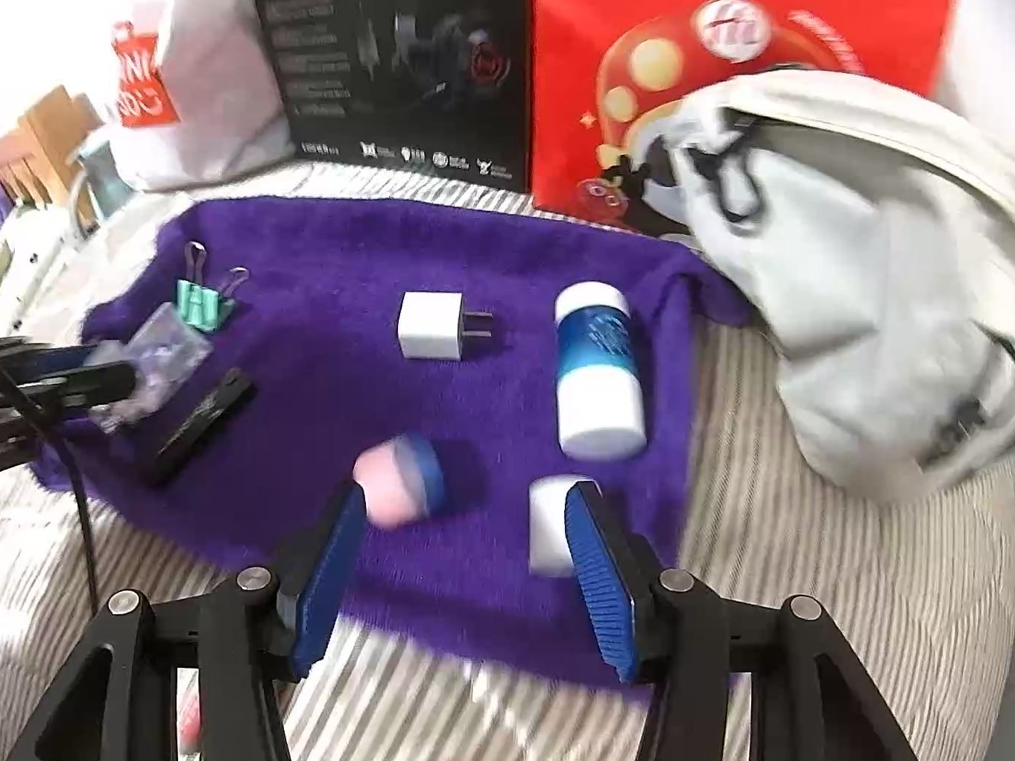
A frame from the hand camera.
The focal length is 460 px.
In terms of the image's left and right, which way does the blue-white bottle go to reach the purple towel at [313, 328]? Left
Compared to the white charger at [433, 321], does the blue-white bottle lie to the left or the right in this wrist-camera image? Right
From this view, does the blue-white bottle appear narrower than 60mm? Yes
